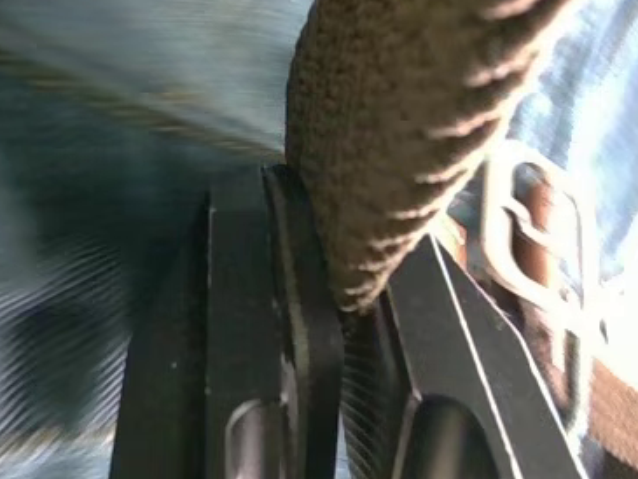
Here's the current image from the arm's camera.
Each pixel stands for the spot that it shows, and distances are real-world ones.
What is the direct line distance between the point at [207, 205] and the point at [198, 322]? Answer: 0.7 inches
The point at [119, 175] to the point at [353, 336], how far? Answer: 1.5 inches
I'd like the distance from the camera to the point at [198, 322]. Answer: 2.5 inches
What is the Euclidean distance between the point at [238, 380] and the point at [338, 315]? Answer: 0.5 inches
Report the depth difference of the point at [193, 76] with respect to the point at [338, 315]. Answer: 1.0 inches
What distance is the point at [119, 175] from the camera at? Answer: 3.4 inches
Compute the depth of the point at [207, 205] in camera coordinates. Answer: 3.0 inches
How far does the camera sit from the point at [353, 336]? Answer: 2.7 inches
